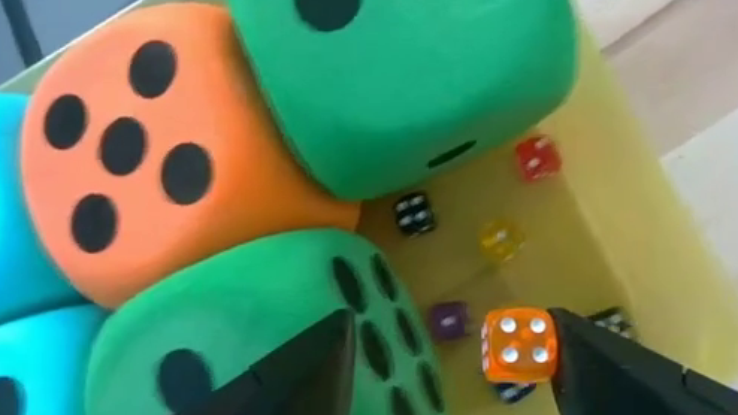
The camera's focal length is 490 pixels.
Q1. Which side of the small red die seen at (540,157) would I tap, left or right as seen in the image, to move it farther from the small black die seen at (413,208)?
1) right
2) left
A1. 2

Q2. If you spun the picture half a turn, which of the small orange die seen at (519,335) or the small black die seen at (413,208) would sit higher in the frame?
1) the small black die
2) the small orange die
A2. 2

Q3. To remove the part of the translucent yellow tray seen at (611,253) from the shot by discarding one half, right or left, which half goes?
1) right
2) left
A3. 1

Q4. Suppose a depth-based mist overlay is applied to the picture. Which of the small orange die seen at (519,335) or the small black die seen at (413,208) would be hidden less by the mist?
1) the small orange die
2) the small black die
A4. 1

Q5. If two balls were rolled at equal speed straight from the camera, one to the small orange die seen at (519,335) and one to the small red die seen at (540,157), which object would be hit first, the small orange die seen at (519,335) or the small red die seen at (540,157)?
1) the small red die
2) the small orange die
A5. 2

